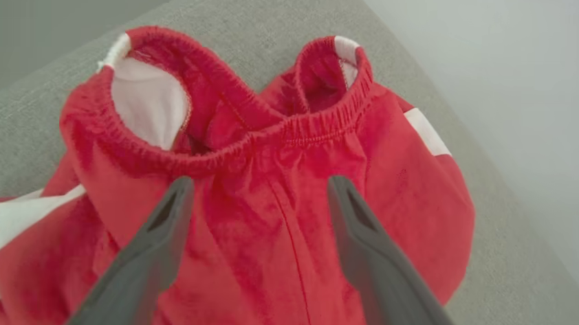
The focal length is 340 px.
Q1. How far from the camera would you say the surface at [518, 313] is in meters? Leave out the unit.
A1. 0.325

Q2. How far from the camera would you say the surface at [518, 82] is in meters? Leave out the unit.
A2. 0.423

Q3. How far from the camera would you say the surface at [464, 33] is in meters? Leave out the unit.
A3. 0.420

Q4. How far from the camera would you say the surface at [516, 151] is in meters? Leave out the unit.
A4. 0.461

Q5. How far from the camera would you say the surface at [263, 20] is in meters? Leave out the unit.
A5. 0.261

